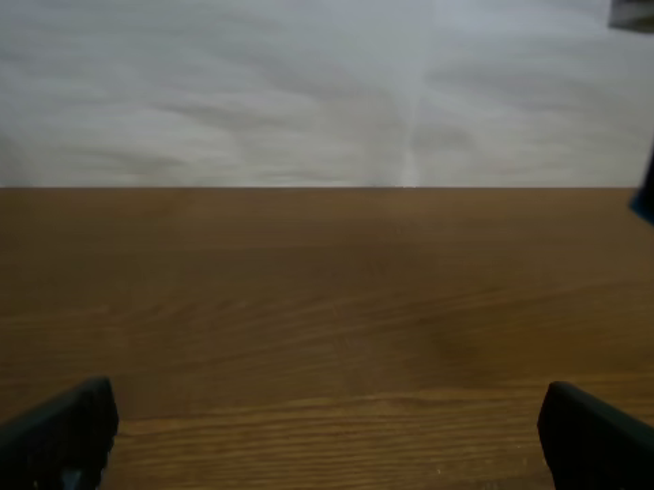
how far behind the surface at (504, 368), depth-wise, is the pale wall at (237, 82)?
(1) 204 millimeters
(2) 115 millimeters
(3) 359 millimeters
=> (1) 204 millimeters
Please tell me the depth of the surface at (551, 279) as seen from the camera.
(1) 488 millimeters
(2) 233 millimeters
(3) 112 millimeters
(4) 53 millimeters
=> (1) 488 millimeters
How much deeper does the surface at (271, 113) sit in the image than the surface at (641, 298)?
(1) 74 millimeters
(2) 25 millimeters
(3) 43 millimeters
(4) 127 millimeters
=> (4) 127 millimeters
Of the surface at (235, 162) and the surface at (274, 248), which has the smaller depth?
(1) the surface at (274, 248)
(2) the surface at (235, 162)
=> (1) the surface at (274, 248)
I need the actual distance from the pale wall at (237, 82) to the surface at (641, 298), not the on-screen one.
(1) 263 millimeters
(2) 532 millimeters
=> (2) 532 millimeters
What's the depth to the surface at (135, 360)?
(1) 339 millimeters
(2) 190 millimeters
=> (1) 339 millimeters
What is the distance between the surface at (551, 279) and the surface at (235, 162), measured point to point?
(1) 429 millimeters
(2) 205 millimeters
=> (1) 429 millimeters
